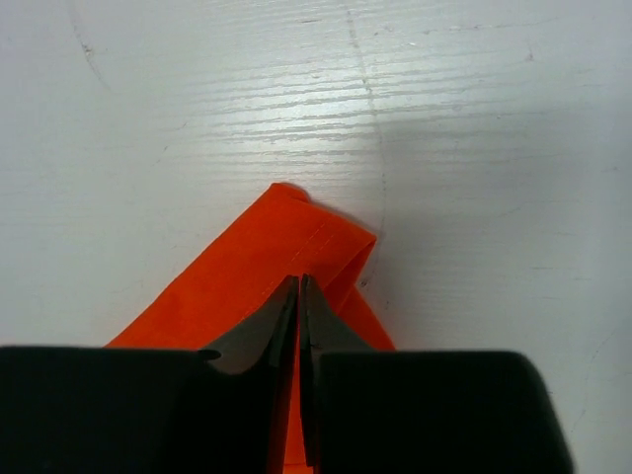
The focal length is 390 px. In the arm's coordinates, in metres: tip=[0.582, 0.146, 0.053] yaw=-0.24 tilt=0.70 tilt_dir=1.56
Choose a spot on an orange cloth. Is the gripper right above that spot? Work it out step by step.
Orange cloth: at (283, 236)
Spot straight below the gripper: (311, 269)
Offset right in the image ≈ -0.014 m
Offset up in the image ≈ 0.014 m
Image right, in the arm's axes = (cos(yaw), sin(yaw)) = (cos(-0.24), sin(-0.24)) = (0.971, -0.238)
Image up, in the arm's axes = (-sin(yaw), cos(yaw)) = (0.238, 0.971)
Move = offset right × image right + offset up × image up = -0.014 × (0.971, -0.238) + 0.014 × (0.238, 0.971) = (-0.010, 0.017) m
Target = tip + move = (0.582, 0.146) + (-0.010, 0.017) = (0.572, 0.163) m
Distance to move = √((-0.010)² + 0.017²) = 0.01972 m
Lined up (within 0.02 m)? 0.01972 < 0.02, so yes
